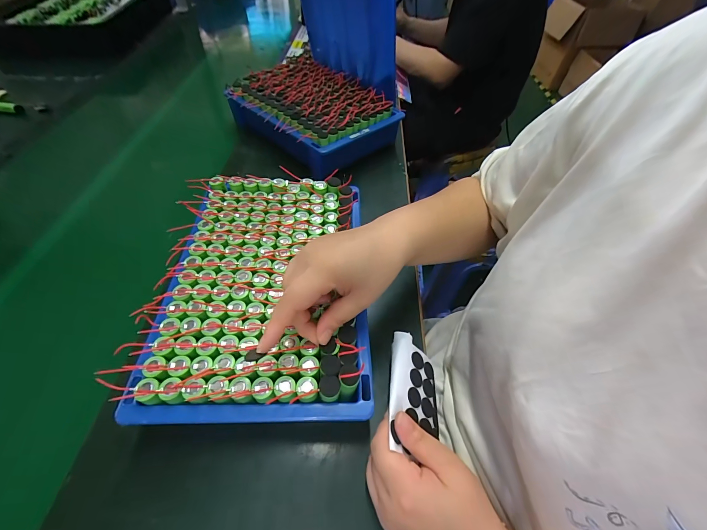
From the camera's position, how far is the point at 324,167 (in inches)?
21.80

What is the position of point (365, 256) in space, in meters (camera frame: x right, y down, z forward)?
(0.010, -0.007, 0.252)

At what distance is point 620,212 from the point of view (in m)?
0.20

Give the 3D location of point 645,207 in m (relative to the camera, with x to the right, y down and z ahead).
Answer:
(0.181, -0.036, 0.190)

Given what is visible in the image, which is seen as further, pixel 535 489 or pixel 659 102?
pixel 535 489

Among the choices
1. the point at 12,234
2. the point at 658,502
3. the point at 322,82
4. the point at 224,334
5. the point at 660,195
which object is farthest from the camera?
the point at 12,234

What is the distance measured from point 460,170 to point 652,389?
3.658 feet

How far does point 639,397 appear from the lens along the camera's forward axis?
17.1 centimetres

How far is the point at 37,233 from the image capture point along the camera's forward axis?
858mm

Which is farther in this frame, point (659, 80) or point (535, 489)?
point (535, 489)

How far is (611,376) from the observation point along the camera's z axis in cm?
18.4

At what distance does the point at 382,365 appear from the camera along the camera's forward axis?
0.36 metres

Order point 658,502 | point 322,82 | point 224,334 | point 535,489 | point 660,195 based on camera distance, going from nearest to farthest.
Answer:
point 658,502, point 660,195, point 535,489, point 224,334, point 322,82

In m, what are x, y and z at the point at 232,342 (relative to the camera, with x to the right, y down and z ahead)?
(-0.108, 0.070, 0.274)

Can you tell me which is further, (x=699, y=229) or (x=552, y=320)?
(x=552, y=320)

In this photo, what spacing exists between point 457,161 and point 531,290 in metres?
1.02

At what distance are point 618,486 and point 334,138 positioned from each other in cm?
49.6

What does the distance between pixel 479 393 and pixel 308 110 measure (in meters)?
0.50

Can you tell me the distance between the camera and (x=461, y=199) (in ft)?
1.17

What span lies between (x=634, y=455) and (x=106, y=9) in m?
1.56

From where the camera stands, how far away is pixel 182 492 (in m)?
0.27

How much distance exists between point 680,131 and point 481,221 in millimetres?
176

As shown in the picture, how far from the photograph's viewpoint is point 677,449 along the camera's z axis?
0.505 feet
